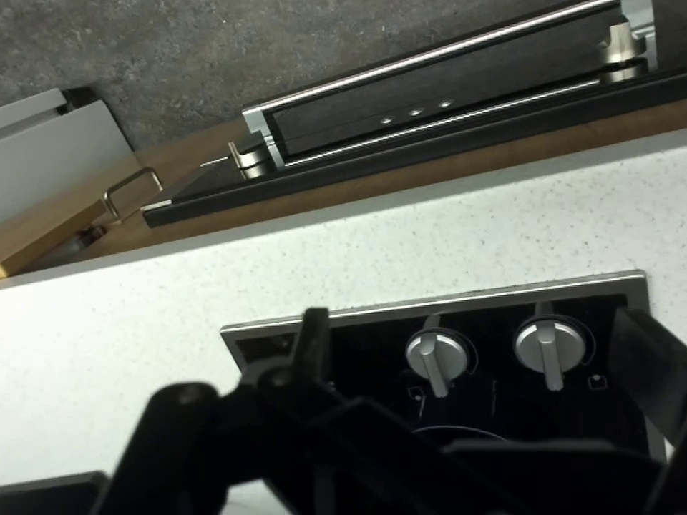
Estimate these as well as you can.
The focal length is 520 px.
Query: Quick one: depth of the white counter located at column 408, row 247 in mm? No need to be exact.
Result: Approx. 331 mm
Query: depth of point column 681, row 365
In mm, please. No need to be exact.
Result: Approx. 122 mm
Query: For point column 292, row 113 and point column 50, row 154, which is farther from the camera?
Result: Point column 50, row 154
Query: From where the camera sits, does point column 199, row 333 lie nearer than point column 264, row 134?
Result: Yep
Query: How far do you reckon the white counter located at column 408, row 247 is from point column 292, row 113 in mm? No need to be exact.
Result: Approx. 378 mm
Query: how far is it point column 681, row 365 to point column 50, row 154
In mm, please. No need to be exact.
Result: Approx. 1423 mm
